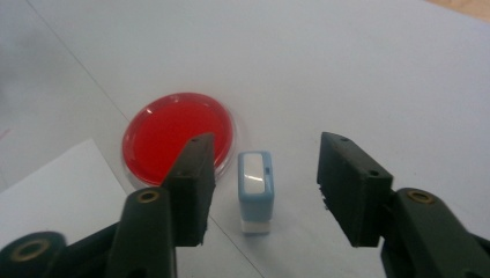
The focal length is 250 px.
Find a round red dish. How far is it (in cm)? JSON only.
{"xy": [184, 115], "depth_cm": 18.2}
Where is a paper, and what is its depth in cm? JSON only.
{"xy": [67, 199], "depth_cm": 16.7}
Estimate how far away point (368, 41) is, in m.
0.23
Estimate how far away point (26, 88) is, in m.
0.23
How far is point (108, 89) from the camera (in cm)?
22.1
